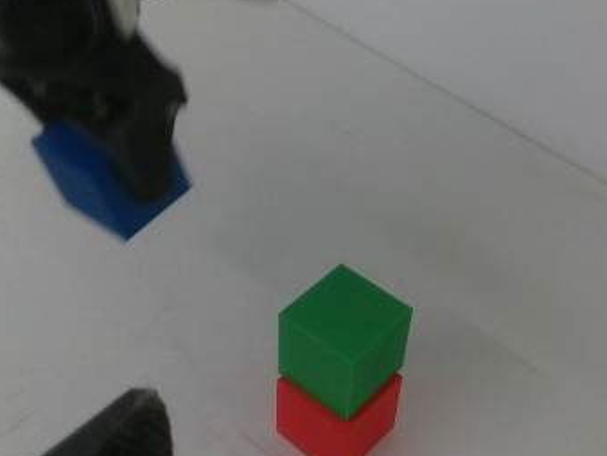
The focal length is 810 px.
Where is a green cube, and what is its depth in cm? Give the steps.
Pixel: (345, 325)
Edges: (304, 391), (378, 287)
Span in the image = √((378 - 304)² + (391 - 287)²) = 128 px
Real span ≈ 7.0 cm
Depth = focal length × real span / span in the image = 810 × 7.0 / 128 = 44.3 cm
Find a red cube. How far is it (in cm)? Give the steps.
Pixel: (333, 440)
Edges: (277, 430), (392, 426)
Span in the image = √((392 - 277)² + (430 - 426)²) = 115 px
Real span ≈ 6.7 cm
Depth = focal length × real span / span in the image = 810 × 6.7 / 115 = 47.2 cm
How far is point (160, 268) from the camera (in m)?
0.568
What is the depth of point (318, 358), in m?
0.412
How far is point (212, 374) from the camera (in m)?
0.510
